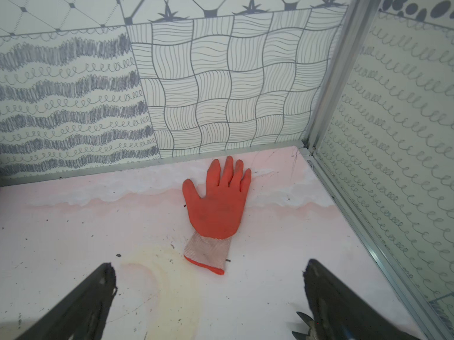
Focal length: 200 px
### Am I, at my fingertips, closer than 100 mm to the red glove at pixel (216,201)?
nope

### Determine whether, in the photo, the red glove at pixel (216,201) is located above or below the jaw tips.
above

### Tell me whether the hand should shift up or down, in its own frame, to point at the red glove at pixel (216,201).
down

